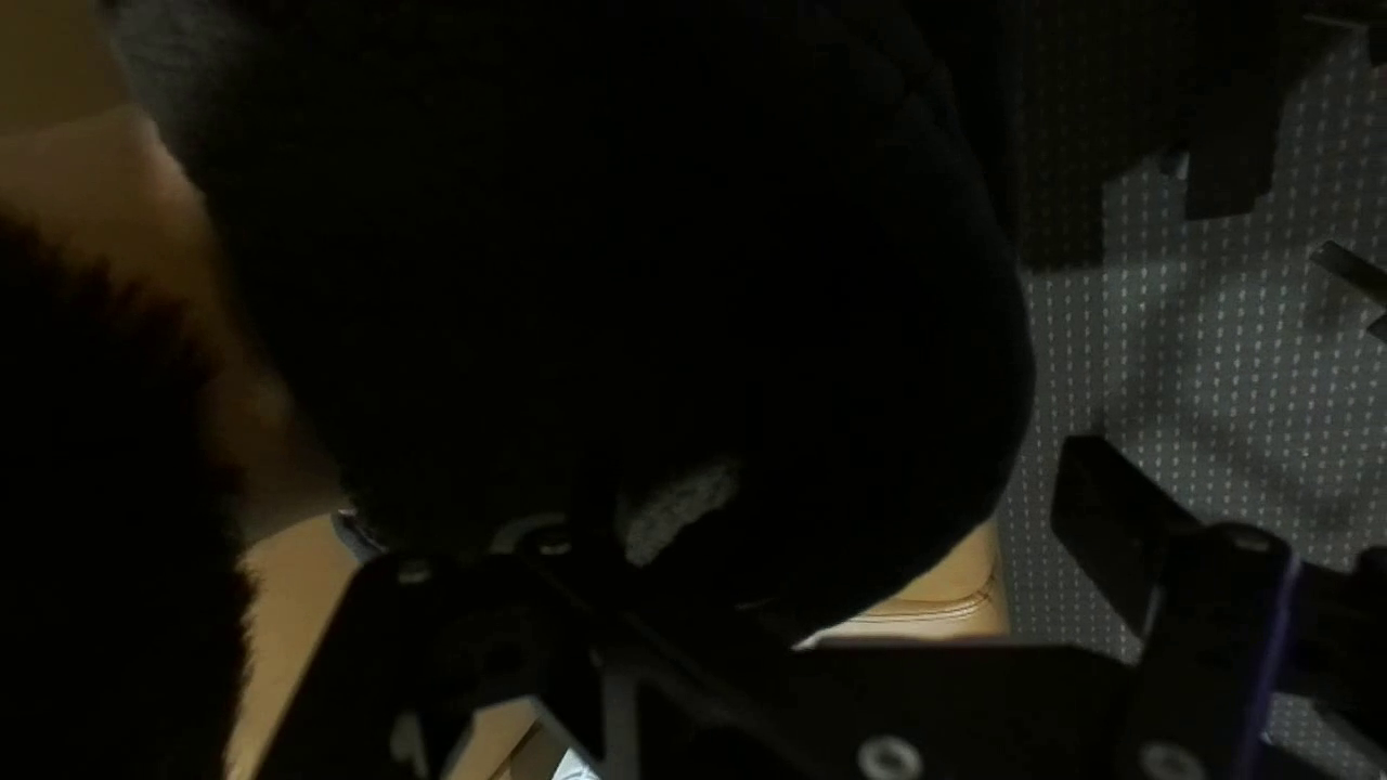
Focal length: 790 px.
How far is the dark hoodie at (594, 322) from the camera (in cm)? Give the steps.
True span ≈ 15.8 cm
Edges: (253, 322), (1026, 322)
Apparent span = 1026 − 253 = 773 px
Distance = focal length × true span ÷ apparent span = 790 × 15.8 ÷ 773 = 16.1 cm
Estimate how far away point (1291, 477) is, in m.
1.24
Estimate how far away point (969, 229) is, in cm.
15.8
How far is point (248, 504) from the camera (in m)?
0.16
